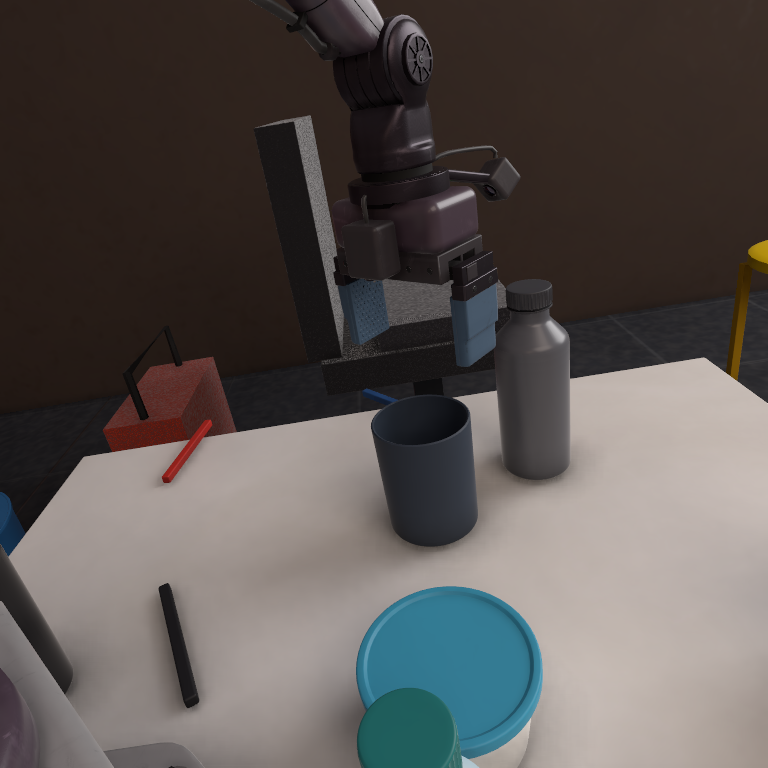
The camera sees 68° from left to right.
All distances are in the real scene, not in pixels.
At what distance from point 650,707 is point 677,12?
102.22 inches

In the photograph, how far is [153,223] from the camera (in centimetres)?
241.7

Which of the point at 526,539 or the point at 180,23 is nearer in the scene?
the point at 526,539

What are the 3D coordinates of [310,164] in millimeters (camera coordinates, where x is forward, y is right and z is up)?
(1297, -166, 496)

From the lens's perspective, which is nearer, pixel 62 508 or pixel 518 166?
pixel 62 508

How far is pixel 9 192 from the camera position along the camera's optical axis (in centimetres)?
233.4

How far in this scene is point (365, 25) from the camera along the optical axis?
326 mm

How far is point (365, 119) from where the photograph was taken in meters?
0.365

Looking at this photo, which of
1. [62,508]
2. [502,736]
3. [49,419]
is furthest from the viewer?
[49,419]

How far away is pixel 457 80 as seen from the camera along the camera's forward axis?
2.237 m

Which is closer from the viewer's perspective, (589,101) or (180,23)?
(180,23)

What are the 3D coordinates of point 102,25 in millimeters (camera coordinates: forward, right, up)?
(2099, -1030, 1312)

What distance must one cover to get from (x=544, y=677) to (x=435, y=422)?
0.241 metres

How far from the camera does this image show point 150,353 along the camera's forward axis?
8.772 feet

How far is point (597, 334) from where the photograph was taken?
2535 millimetres

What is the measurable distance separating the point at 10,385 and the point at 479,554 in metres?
2.873

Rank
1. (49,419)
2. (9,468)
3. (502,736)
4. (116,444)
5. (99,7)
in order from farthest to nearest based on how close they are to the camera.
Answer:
(49,419) > (9,468) > (99,7) > (116,444) > (502,736)

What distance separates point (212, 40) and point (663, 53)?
172.9 cm

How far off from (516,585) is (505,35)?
2.289m

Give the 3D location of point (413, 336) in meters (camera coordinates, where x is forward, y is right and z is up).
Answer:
(1.293, 0.067, 0.107)

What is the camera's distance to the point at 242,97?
2226 millimetres

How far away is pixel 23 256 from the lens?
2.450 metres

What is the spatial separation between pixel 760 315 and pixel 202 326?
244.9 centimetres
